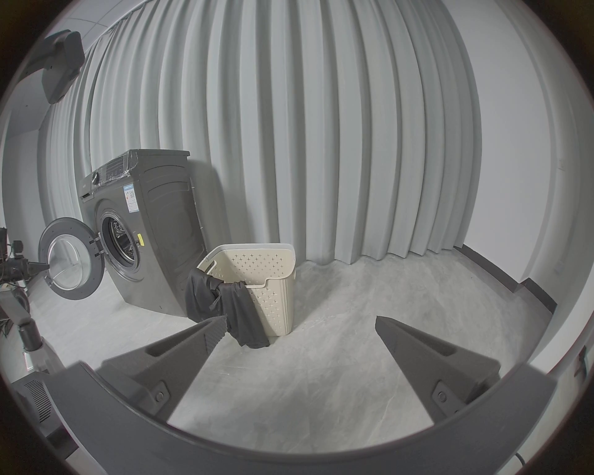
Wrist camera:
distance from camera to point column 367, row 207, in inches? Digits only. 42.0
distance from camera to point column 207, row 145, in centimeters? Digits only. 87.4
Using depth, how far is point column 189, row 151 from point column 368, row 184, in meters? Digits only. 1.181
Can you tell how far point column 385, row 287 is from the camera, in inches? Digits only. 36.3
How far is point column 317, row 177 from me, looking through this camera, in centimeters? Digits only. 95.3
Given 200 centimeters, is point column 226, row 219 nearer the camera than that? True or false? True
